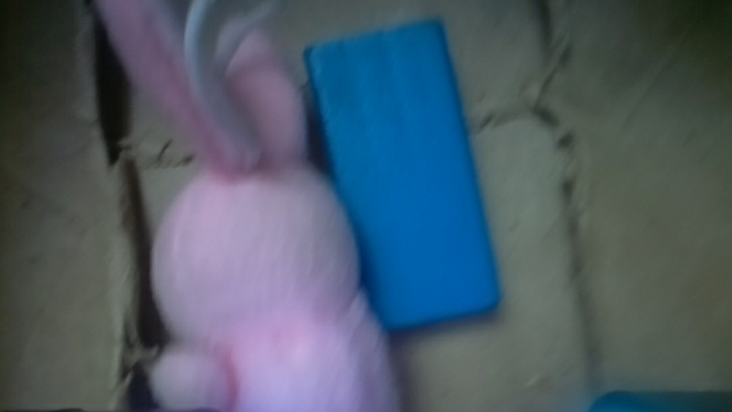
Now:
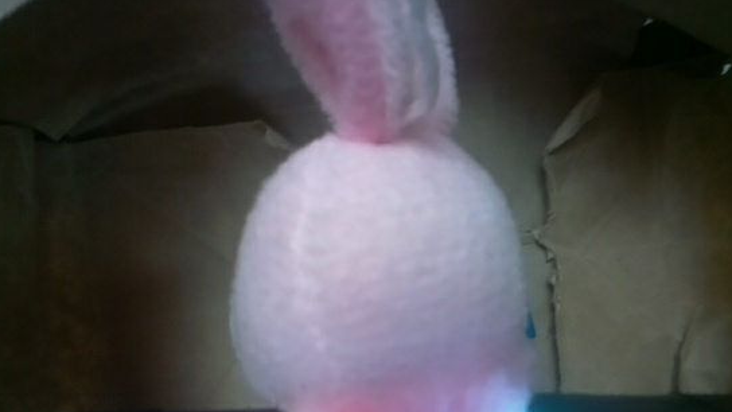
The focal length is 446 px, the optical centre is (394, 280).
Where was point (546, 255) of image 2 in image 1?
[555, 133]
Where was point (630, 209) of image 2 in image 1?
[700, 48]
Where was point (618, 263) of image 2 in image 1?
[688, 144]
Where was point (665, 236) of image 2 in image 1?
out of view
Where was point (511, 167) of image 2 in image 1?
out of view
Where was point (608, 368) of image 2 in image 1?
[684, 335]
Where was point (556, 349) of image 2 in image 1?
[585, 304]
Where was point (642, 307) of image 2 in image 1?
out of view
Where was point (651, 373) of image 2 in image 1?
out of view
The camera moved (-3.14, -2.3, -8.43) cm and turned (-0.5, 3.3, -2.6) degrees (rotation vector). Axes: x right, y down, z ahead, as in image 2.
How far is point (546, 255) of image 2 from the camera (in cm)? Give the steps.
In image 1: (555, 133)
Lens distortion: small
With the camera's turn undone = (555, 133) rotated by (0.5, -3.3, 2.6) degrees = (533, 138)
Disparity in y = 138 − 255 = -117 px
Pixels from centre = 138 − 280 = -142 px
Depth = (focal length × move down − pixels from centre × move ahead) ÷ disparity = (446 × (-2.3) − (-142) × (-8.43)) ÷ (-117) = (-1025.8 − 1197.06) ÷ (-117) = -2222.86 ÷ (-117) = 19.0 cm
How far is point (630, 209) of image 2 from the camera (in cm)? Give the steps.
In image 1: (700, 48)
Lens distortion: too large to triangulate
Depth ≈ 18.8 cm
